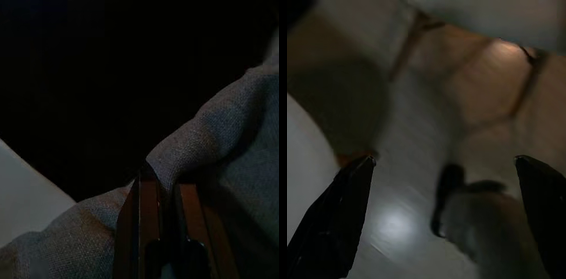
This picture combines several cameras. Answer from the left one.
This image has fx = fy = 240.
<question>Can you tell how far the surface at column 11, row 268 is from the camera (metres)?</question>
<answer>0.087 metres</answer>
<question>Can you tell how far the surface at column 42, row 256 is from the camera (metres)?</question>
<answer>0.086 metres</answer>
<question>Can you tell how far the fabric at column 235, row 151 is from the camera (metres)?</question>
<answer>0.098 metres</answer>
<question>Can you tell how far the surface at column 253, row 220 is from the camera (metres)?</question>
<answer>0.089 metres</answer>
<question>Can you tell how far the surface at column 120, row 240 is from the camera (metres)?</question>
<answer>0.070 metres</answer>
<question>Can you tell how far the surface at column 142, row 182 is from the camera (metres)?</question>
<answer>0.085 metres</answer>
